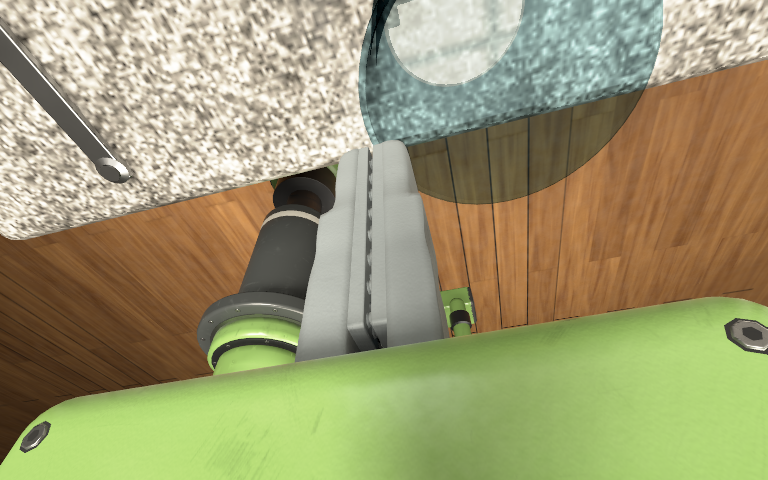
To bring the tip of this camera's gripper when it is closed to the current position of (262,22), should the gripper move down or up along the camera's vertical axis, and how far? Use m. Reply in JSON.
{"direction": "up", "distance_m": 0.098}

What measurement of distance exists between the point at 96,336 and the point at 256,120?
245.4cm

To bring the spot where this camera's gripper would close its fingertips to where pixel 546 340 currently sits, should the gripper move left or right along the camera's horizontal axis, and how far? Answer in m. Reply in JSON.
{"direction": "right", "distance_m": 0.022}

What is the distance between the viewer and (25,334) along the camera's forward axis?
80.85 inches

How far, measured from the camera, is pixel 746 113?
1.237 m

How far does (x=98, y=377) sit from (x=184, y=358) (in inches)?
26.70

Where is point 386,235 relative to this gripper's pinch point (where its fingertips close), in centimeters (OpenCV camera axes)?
(0.3, 3.5, -5.6)

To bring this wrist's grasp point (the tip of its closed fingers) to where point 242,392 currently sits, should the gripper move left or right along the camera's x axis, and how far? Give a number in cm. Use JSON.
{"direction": "left", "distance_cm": 1.8}

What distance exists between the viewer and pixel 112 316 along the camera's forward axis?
1953mm

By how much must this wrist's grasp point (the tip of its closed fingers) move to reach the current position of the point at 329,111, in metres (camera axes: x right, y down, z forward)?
(-0.037, -0.057, 0.124)

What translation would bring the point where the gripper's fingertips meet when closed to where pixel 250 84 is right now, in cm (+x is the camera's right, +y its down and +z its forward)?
(-9.0, -7.0, 11.0)

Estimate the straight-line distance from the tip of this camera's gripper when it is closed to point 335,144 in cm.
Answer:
15.1

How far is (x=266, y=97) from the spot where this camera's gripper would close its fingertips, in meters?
0.155

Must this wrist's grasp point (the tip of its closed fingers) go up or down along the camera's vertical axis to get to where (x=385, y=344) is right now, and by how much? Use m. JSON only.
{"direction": "down", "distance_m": 0.057}

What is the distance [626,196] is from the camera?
1.466 meters

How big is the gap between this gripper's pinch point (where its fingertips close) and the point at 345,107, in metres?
0.138

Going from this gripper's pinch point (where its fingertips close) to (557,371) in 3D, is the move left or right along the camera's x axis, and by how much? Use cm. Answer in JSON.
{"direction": "right", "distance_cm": 2.2}

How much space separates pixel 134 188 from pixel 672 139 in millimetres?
1609

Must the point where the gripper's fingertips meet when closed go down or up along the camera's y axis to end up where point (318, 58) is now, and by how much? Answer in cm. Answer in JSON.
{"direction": "up", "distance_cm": 8.3}

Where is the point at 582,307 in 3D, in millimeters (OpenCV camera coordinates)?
(1060, 361, 1962)
